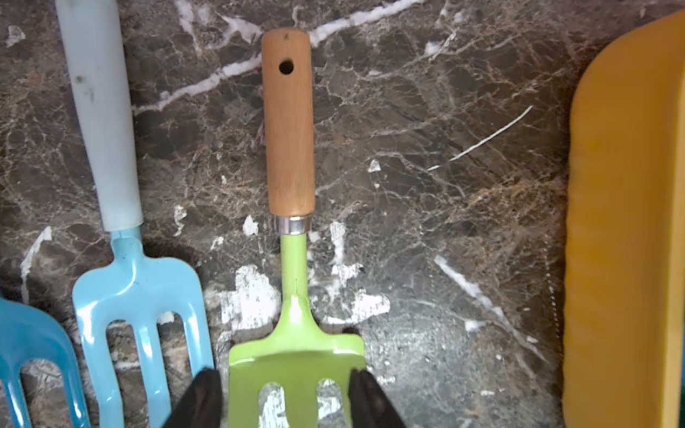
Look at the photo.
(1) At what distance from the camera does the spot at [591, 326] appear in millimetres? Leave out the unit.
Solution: 198
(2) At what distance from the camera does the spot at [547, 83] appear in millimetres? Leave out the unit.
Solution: 205
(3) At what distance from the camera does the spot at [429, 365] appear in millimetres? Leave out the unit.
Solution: 219
